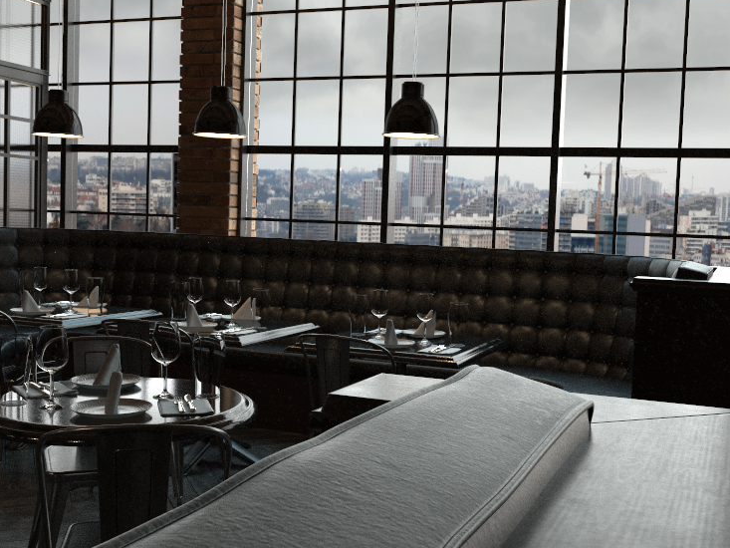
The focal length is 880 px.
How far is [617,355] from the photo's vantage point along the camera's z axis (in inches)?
198

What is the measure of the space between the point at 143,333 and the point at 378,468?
3.77 m

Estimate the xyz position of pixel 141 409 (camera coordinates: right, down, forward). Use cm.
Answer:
(-67, 40, 269)

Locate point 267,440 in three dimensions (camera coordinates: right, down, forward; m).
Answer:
(-0.59, 1.01, 5.39)

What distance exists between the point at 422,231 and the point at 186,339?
2.42 metres

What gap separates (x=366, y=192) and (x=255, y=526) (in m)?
6.17

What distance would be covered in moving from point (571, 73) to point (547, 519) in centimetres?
568

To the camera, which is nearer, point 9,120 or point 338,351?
point 338,351

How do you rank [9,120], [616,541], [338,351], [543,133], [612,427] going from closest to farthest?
[616,541]
[612,427]
[338,351]
[543,133]
[9,120]

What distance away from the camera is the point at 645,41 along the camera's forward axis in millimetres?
5718

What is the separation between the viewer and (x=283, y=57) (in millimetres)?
6794

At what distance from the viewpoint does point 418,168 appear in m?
6.39

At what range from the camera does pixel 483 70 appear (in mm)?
6165

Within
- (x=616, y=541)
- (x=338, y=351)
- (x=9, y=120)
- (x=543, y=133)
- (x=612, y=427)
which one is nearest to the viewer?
(x=616, y=541)

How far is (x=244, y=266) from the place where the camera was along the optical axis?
6314 mm

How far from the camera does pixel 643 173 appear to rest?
5.76m

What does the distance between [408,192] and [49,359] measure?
13.4ft

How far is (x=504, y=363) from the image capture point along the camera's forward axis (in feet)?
18.0

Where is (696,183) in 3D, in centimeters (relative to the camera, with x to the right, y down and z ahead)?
(215, -59, 563)

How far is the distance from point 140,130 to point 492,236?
3105mm

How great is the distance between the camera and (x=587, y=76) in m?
5.88

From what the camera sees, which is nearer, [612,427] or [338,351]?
[612,427]

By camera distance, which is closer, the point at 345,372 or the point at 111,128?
the point at 345,372
